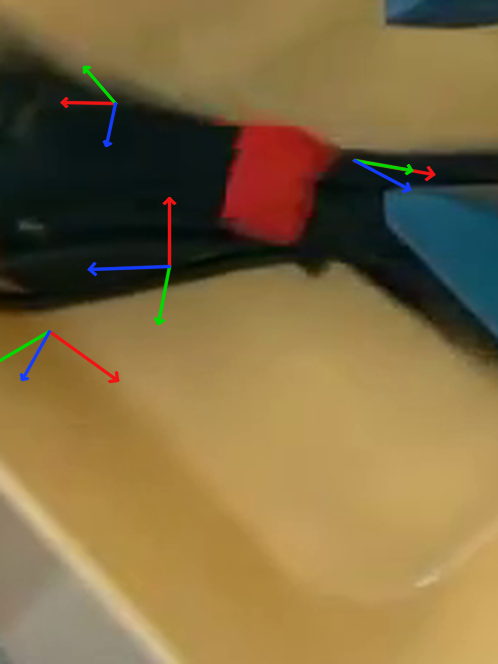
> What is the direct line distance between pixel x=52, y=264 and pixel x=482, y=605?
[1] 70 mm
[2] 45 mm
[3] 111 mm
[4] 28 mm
[3]
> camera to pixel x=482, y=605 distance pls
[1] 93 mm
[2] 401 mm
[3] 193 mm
[3]
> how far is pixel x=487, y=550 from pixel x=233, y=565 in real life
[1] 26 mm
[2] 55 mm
[2]
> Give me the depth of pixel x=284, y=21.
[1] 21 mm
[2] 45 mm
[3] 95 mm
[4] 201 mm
[4]
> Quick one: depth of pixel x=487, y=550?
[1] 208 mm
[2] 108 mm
[1]
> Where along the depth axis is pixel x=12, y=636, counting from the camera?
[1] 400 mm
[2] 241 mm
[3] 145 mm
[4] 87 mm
[2]
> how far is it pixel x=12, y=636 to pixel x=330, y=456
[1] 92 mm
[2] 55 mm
[1]
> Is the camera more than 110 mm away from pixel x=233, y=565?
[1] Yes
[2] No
[1]
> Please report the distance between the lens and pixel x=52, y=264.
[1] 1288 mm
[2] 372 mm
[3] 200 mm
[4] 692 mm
[3]
